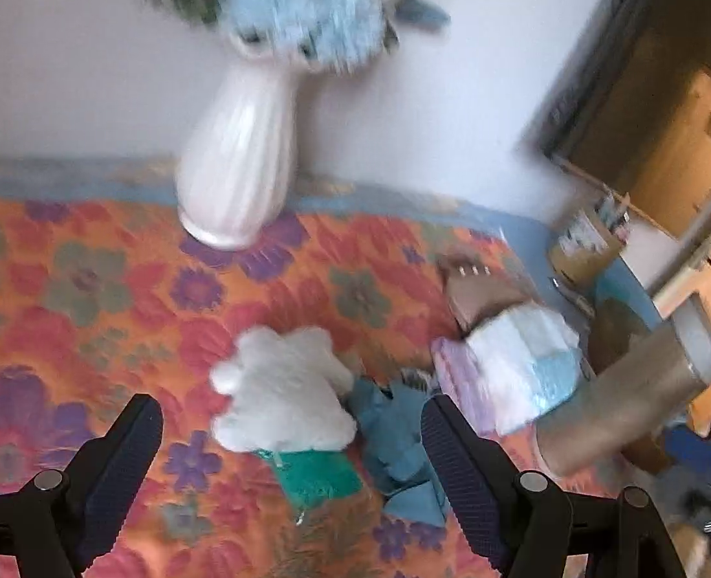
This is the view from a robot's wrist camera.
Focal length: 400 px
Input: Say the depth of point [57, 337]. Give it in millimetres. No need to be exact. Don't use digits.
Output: One hundred ninety-six millimetres.
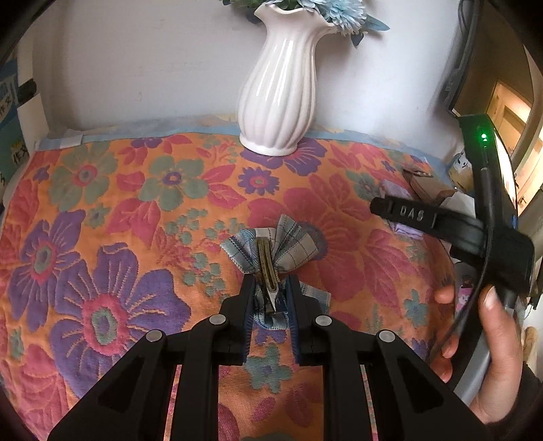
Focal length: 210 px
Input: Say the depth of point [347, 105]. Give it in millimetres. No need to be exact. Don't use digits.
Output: Three hundred twenty-five millimetres.
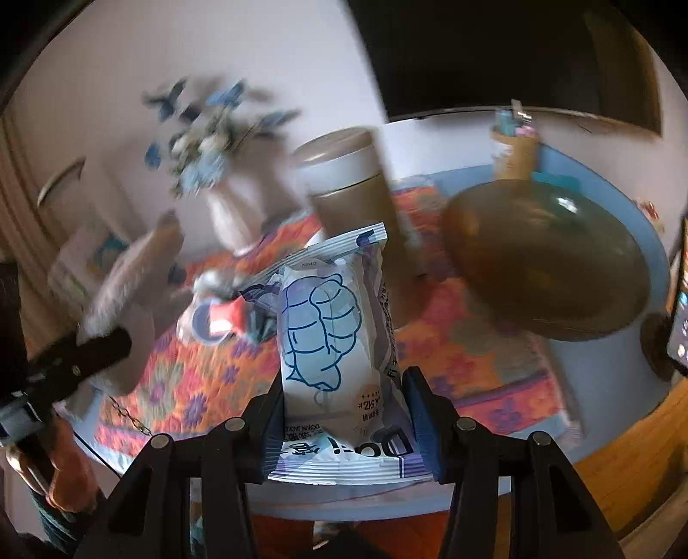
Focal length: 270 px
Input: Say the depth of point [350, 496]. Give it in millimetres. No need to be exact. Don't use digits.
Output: One hundred eighty-two millimetres.
